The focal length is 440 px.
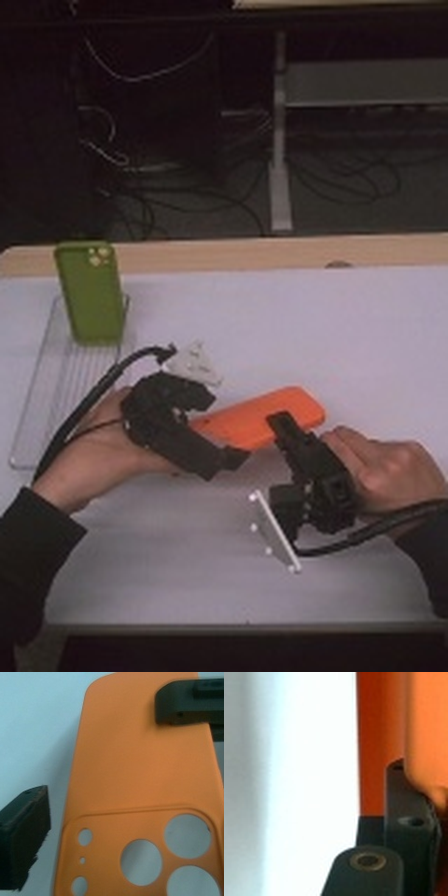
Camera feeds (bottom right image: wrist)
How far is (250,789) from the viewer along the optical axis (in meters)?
0.201

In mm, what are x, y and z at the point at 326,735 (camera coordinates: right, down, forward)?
(-5, -33, 290)

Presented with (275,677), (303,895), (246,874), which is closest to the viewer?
(246,874)

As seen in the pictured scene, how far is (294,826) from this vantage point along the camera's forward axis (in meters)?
0.244

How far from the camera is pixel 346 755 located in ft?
1.078

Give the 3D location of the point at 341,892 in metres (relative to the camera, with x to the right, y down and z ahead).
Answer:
(0.001, 0.016, 0.064)

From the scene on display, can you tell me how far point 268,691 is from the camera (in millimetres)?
217

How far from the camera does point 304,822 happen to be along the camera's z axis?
0.256 m

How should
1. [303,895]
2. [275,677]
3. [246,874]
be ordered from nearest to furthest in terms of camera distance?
[246,874]
[275,677]
[303,895]

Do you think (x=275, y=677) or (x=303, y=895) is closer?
(x=275, y=677)

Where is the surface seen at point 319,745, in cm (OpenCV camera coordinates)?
(-1.0, -2.5, 27.8)

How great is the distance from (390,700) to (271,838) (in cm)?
12.0

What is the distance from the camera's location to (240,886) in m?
0.194

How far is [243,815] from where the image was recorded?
0.642ft

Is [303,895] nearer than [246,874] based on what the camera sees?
No

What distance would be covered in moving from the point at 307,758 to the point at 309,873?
6.7 cm

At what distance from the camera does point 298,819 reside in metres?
0.248

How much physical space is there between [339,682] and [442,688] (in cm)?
24.2

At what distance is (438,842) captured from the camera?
0.083 metres

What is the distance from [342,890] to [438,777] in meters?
0.032
